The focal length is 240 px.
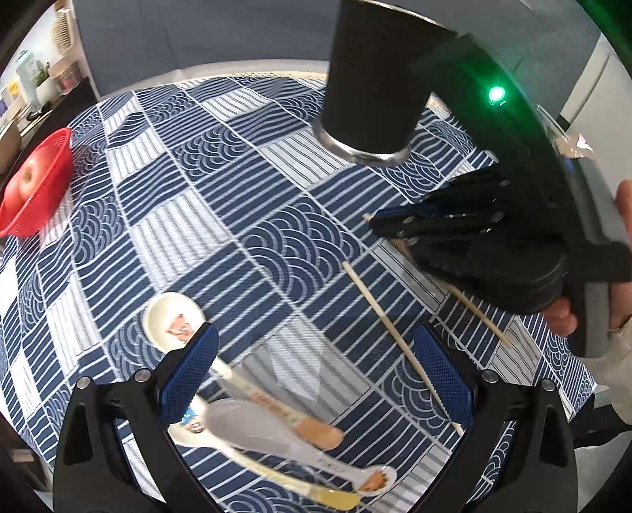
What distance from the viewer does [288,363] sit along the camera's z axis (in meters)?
0.149

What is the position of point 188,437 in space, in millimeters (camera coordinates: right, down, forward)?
(-84, 119, 111)

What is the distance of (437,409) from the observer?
0.462 ft

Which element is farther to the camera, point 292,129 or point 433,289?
point 292,129

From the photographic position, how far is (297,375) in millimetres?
146

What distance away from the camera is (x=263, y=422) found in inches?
4.75

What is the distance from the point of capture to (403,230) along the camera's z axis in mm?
154

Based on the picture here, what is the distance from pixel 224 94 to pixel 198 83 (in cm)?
8.8

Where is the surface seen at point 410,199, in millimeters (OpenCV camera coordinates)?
(93, -56, 222)

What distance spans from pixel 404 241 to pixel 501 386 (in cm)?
15.5

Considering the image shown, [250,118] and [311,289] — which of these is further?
[250,118]

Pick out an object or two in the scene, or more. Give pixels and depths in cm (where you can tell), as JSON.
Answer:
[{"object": "flat scoop", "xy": [252, 428], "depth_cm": 11.7}, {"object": "blue patterned tablecloth", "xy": [252, 205], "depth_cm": 19.8}, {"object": "red basket", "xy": [46, 199]}, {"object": "black utensil cup", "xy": [375, 74], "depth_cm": 15.2}]

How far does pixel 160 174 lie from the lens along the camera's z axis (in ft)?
0.667

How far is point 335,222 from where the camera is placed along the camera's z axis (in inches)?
7.85

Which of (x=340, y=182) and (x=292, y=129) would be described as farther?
(x=292, y=129)

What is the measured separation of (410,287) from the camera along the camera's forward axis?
0.182 meters

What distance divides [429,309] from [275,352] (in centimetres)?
12.1

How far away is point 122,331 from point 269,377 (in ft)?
0.399
